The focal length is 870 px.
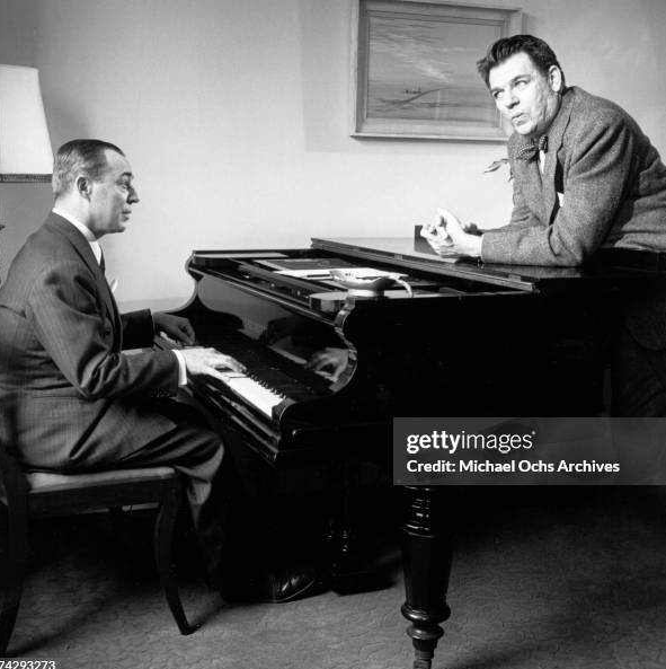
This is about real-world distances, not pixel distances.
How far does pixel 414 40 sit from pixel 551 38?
686mm

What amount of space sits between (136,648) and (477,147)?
8.56ft

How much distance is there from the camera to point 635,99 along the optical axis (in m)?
4.13

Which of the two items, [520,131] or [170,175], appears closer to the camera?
[520,131]

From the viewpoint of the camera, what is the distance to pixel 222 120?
11.6 feet

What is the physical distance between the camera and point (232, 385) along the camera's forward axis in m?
2.39

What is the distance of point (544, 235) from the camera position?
2.40 m

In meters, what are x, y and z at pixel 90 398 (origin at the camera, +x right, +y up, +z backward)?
(-0.63, -0.17, -2.26)

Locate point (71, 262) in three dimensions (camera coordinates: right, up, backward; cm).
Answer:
(-67, 18, -222)

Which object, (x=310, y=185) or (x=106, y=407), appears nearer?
(x=106, y=407)

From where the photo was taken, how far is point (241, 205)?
3628mm

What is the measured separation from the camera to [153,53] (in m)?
3.39

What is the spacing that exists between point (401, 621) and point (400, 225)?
1891 mm

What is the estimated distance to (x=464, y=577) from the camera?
113 inches

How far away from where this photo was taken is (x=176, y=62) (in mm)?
3427

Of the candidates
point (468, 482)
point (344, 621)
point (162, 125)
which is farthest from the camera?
point (162, 125)

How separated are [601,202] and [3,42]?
2.19 m

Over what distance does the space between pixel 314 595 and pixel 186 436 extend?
28.6 inches

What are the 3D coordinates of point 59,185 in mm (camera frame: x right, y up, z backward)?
(-762, 414, -2418)

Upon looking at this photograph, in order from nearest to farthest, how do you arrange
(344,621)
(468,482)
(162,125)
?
(468,482) → (344,621) → (162,125)

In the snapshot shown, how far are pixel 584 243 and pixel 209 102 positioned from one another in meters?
1.77

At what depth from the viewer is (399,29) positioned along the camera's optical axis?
145 inches

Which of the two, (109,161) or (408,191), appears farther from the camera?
(408,191)
